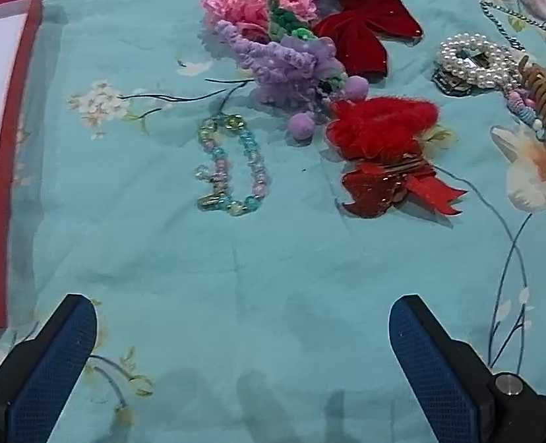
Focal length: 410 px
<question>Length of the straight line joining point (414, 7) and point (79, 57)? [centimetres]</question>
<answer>29 cm</answer>
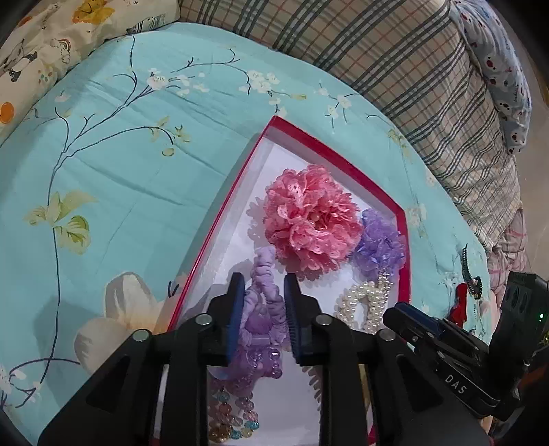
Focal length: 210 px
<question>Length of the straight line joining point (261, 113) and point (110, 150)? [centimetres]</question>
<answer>16 cm</answer>
